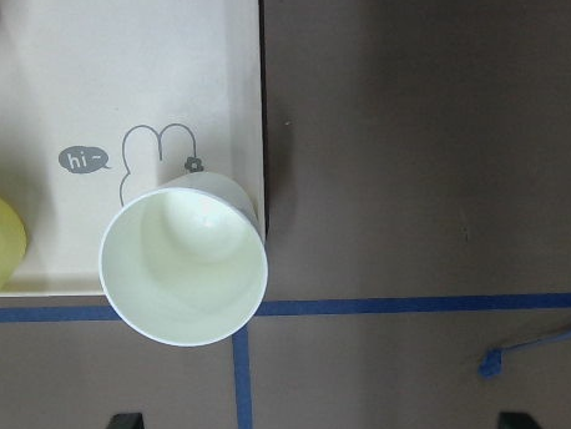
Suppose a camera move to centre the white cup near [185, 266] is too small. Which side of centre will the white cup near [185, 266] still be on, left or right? left
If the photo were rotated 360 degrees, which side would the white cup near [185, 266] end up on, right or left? left
